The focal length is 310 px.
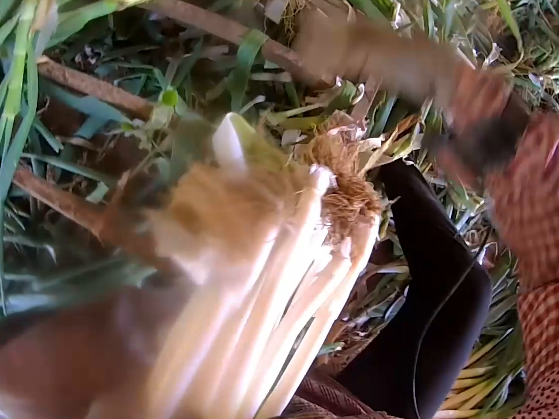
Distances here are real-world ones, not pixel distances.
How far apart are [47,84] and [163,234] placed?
14.59 inches

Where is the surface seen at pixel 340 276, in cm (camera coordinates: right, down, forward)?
(6.1, 6.4, 29.6)

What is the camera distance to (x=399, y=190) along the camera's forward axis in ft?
1.843

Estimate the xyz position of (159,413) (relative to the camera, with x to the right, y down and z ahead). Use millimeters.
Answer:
(-88, 156, 189)

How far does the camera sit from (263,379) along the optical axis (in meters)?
0.237

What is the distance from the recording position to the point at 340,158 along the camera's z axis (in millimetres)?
397

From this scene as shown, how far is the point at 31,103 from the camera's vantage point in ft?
0.986

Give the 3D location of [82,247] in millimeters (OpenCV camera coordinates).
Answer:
(-444, 75, 604)

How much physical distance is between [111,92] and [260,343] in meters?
0.371

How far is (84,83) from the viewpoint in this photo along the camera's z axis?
0.358 m

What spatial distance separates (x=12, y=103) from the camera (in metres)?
0.285

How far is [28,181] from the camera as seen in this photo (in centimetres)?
33.1

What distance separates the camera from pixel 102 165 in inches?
23.56

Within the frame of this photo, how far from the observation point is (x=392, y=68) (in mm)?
192

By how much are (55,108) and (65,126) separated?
7.1 centimetres
